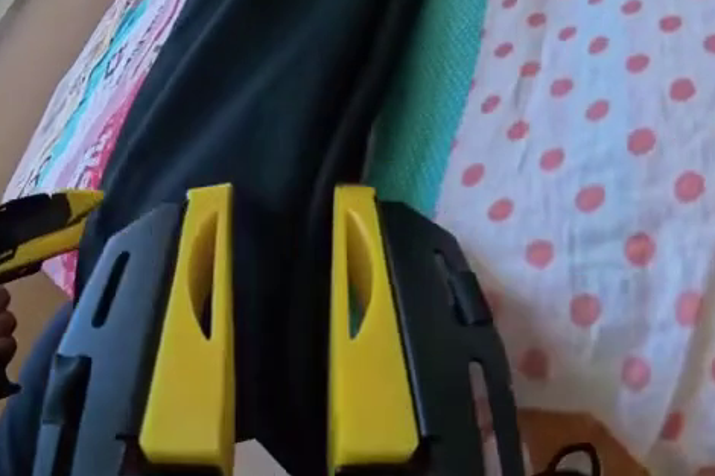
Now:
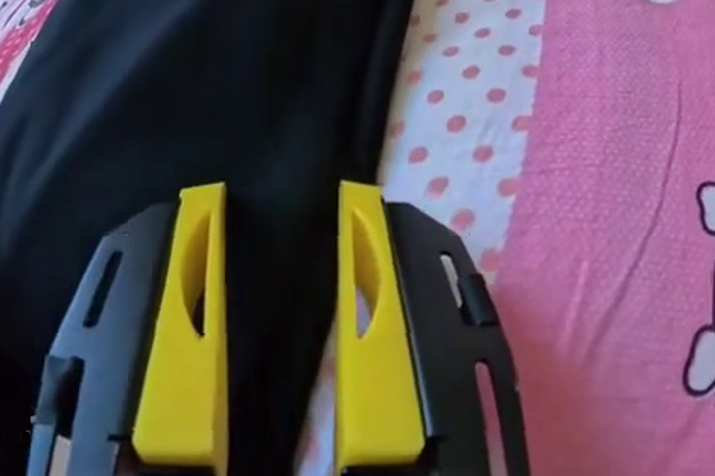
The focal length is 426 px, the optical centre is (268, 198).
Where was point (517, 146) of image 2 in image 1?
out of view
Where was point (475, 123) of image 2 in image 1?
out of view
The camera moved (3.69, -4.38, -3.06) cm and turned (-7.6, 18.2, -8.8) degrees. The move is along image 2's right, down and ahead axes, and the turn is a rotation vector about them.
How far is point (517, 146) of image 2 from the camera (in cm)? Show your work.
In image 1: out of view, so can't triangulate
Depth by eye ≈ 14.6 cm
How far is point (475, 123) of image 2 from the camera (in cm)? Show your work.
In image 1: out of view, so can't triangulate
Depth by eye ≈ 15.9 cm
